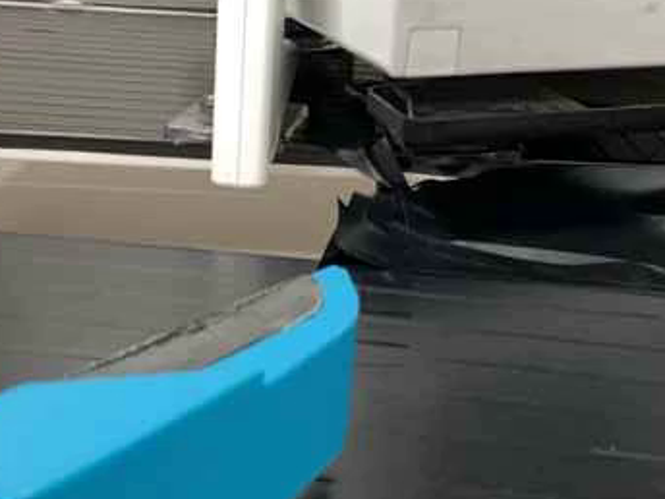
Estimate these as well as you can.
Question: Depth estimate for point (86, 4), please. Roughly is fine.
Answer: Approximately 25in.

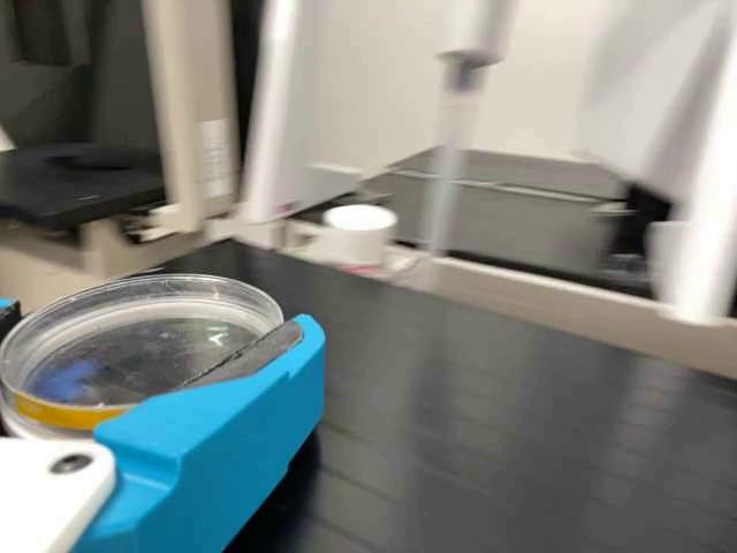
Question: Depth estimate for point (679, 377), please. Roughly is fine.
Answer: Approximately 10in.

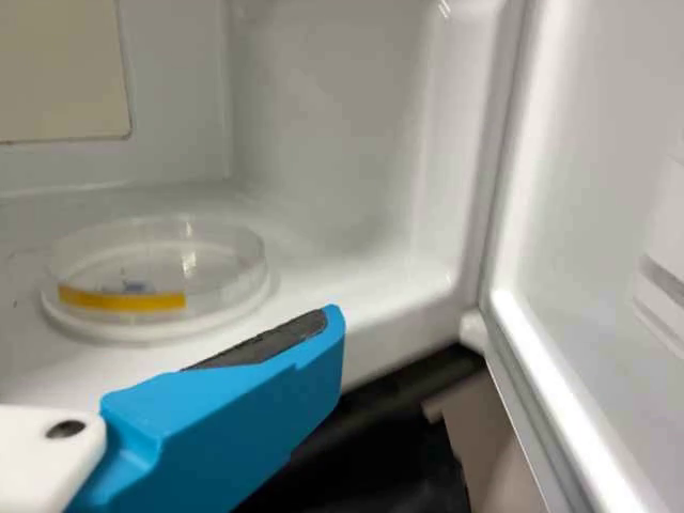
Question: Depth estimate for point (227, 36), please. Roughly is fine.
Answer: Approximately 14in.

